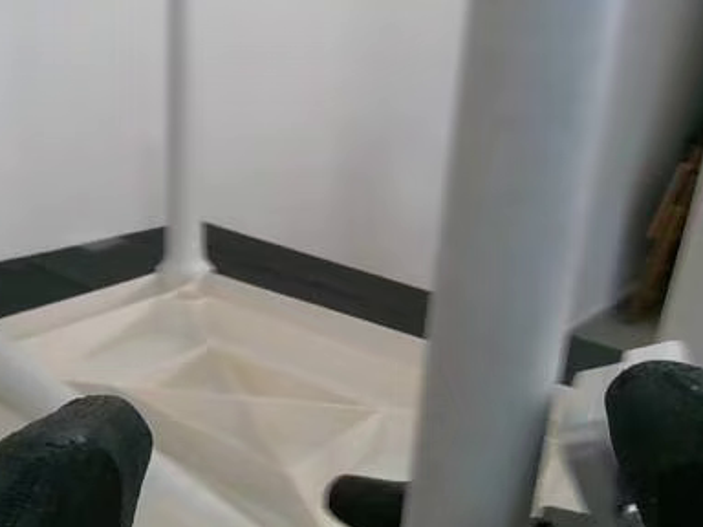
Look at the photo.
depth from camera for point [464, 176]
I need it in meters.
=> Estimated at 0.190m.
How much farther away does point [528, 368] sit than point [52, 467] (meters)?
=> Looks like 0.122m.
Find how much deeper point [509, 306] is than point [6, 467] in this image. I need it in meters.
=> Estimated 0.117m.
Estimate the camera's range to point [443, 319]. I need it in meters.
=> Depth: 0.200m.
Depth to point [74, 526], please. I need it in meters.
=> Estimated at 0.072m.
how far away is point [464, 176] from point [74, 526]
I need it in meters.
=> Roughly 0.139m.
